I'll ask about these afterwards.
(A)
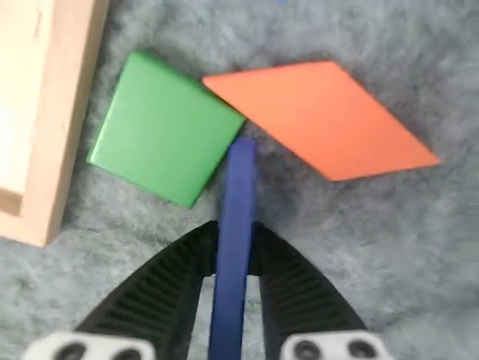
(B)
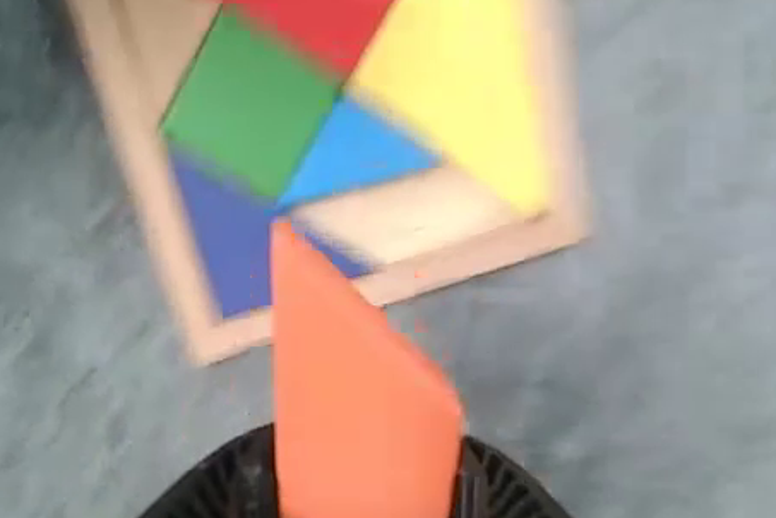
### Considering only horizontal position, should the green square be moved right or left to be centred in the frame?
Right.

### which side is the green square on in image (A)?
Left.

